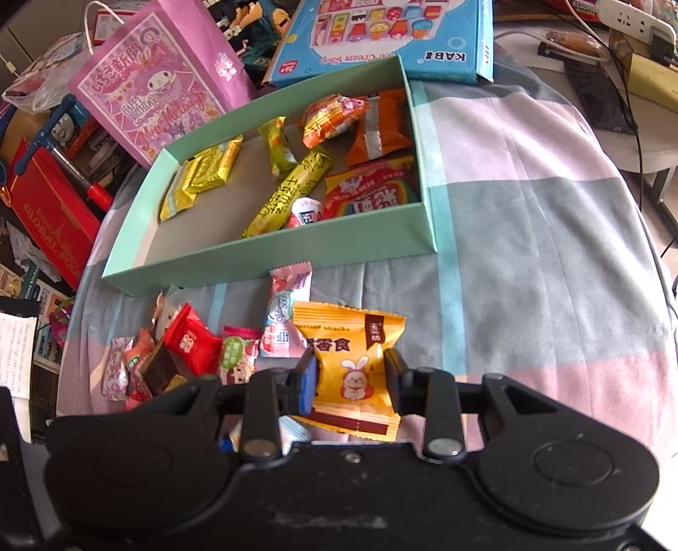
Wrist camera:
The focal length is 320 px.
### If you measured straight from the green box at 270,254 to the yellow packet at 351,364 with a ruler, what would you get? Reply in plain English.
The distance is about 0.133 metres.

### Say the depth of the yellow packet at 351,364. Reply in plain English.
That's 0.136 metres.

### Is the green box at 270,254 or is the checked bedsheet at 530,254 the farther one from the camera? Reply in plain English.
I think the green box.

